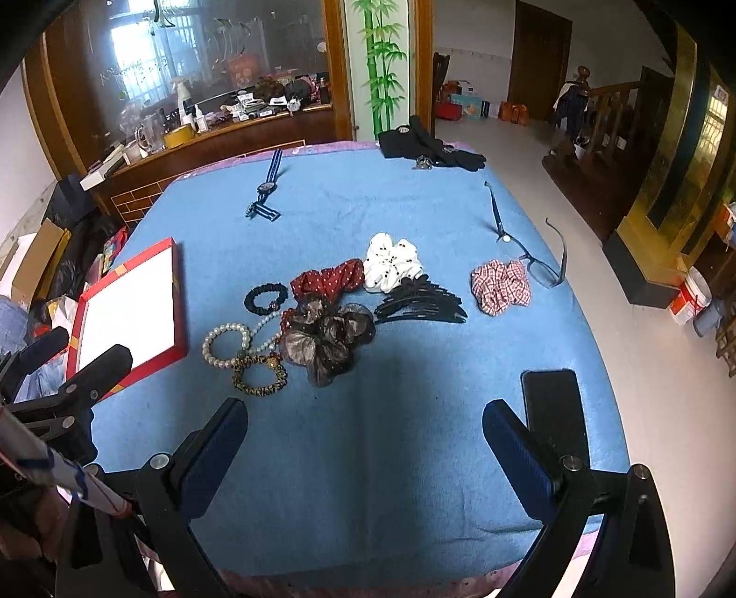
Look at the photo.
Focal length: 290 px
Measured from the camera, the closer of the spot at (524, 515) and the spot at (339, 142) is the spot at (524, 515).
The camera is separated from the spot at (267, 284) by 382 millimetres.
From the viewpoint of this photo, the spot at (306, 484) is 229 millimetres away.
